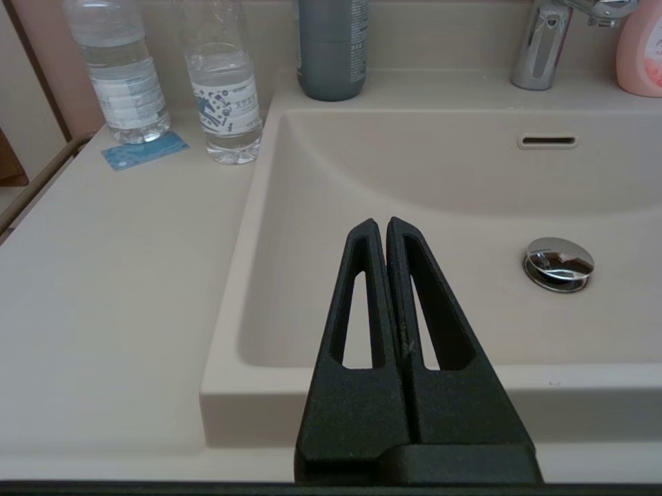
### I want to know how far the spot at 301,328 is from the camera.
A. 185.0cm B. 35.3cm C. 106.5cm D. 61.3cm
B.

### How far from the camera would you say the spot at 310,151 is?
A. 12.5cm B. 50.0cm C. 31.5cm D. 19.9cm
B.

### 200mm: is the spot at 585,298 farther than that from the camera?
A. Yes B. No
A.

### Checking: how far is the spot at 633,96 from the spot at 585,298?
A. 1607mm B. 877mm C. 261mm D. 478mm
C.

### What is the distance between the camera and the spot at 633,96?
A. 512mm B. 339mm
A.

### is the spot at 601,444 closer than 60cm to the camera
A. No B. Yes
B.

